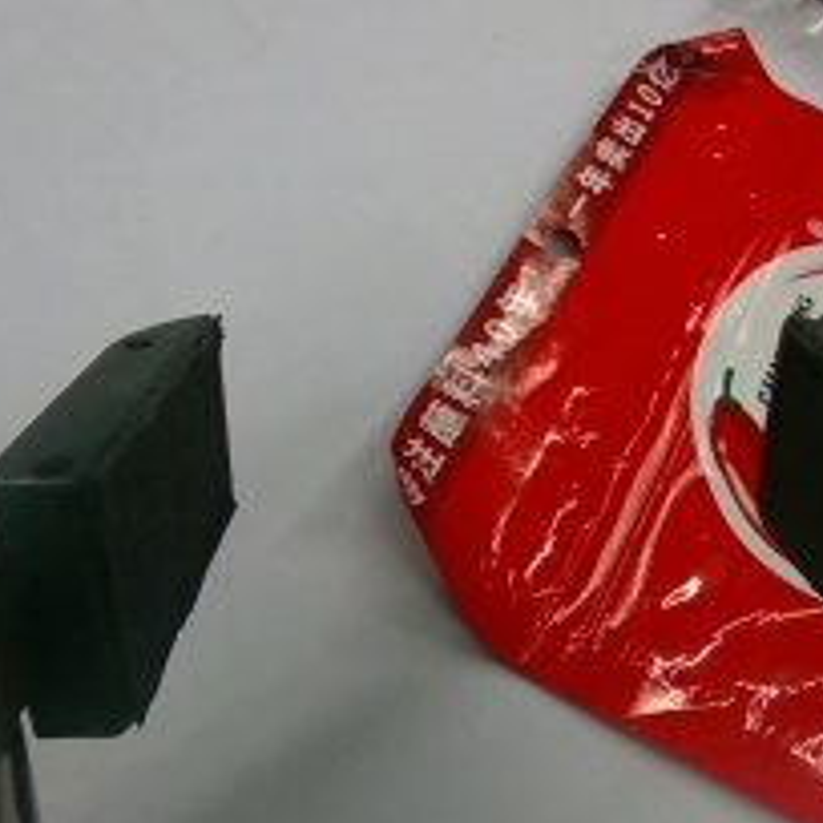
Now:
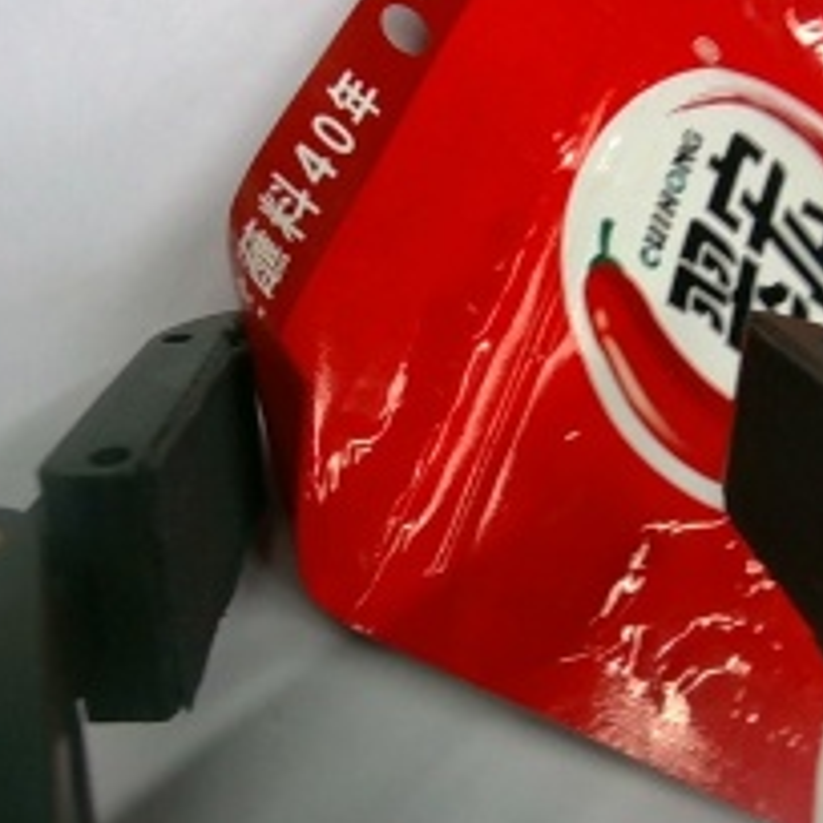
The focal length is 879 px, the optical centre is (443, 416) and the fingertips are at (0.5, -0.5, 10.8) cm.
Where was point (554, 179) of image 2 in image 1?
[685, 339]
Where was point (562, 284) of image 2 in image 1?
[691, 421]
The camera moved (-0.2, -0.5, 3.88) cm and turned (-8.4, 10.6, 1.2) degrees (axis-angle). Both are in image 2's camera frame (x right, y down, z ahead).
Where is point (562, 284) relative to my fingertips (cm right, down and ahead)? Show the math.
Match in image 1: (691, 421)
Lens distortion: small
Without the rotation = (691, 421) rotated by (8.4, -10.6, -1.2) degrees = (522, 290)
Parallax in x = 522 - 562 = -40 px
Pixels from centre = 522 - 443 = 79 px
Depth = (focal length * move right - pixels from centre * move ahead) / parallax = (879 * (-0.2) - 79 * 3.88) / (-40) = (-175.8 - 306.52) / (-40) = -482.32 / (-40) = 12.1 cm
Right of the camera = (x - centre x) * depth / focal length = (562 - 443) * 12.1 / 879 = 1.6 cm
Down from the camera = (y - centre y) * depth / focal length = (284 - 416) * 12.1 / 879 = -1.8 cm
Offset = (right, down, depth) - fingertips = (1.6, -1.8, 12.1) - (0.5, -0.5, 10.8) = (1.1, -1.3, 1.3) cm
Between the fingers? no
